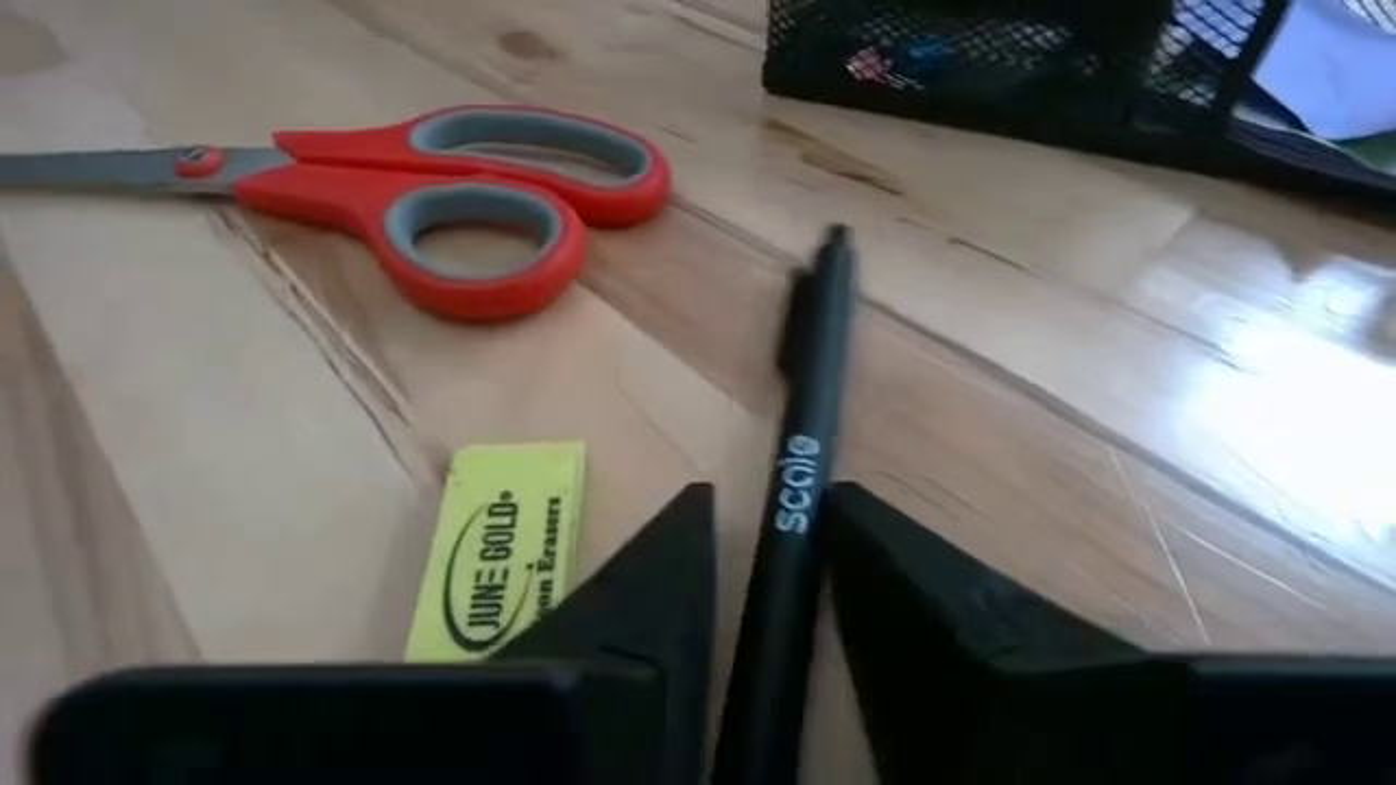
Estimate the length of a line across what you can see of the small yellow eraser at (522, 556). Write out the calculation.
Real size: about 1.8 cm
Opposite edges: (434, 536), (574, 569)
Apparent size = sqrt((574 - 434)^2 + (569 - 536)^2) = 144 px
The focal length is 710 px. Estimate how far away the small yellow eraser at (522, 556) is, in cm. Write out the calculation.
Depth = focal length * real size / apparent size = 710 * 1.8 / 144 = 8.9 cm
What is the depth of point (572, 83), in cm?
19.0
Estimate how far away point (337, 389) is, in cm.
10.8
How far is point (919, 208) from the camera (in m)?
0.155
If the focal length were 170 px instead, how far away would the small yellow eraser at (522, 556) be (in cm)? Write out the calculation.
Depth = focal length * real size / apparent size = 170 * 1.8 / 144 = 2.1 cm
